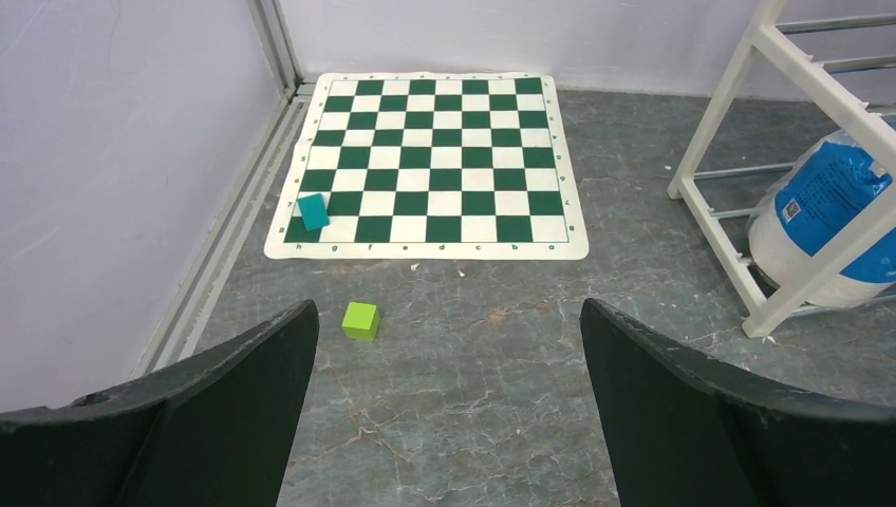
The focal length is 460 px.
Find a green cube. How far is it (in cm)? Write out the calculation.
Position in the image: (362, 314)
Edge pixels: (357, 339), (364, 303)
Size in pixels = √((364 - 357)² + (339 - 303)²) = 37 px
Physical size ≈ 3.2 cm
Distance from the camera = focal length · physical size / size in pixels = 460 · 3.2 / 37 = 39.8 cm
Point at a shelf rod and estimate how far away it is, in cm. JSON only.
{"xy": [857, 21], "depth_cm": 35.6}
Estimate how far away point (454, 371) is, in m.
0.391
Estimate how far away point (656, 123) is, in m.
0.588
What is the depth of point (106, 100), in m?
0.387
